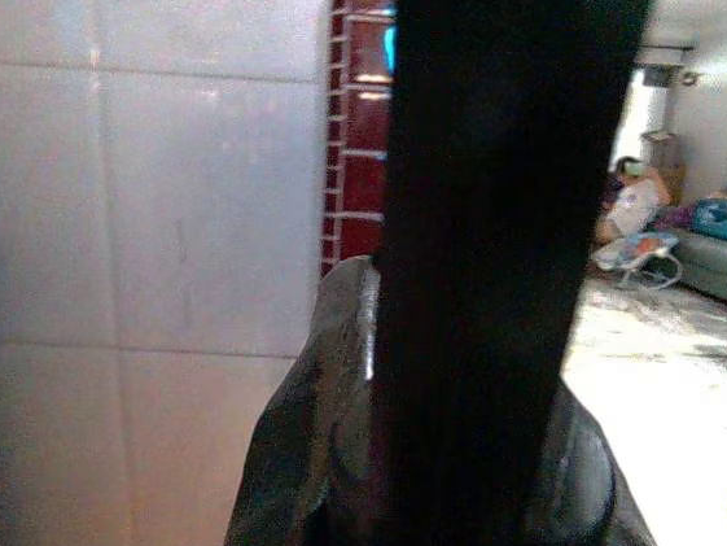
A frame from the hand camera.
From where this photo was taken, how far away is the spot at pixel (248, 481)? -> 0.063 m
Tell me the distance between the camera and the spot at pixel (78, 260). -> 0.467 m
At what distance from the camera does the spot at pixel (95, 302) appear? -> 0.478 m
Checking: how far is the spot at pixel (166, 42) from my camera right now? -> 0.420 m
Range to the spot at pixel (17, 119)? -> 0.433 m
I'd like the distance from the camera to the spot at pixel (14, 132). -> 0.435 m
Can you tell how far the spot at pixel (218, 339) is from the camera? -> 0.487 m
